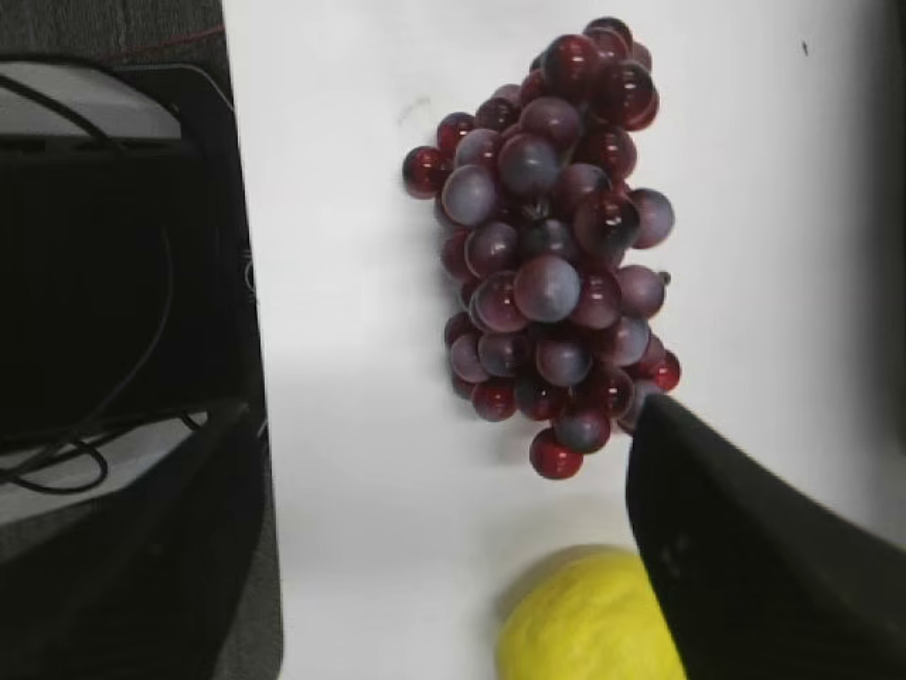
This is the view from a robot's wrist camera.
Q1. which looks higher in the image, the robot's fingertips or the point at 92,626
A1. The robot's fingertips.

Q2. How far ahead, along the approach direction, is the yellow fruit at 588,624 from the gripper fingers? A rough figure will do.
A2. 7 cm.

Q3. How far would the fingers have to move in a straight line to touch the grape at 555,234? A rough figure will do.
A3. 10 cm.

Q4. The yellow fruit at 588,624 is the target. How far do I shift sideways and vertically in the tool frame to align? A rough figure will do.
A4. Right by 5 cm / down by 12 cm.

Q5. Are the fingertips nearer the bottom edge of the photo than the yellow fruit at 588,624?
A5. No.

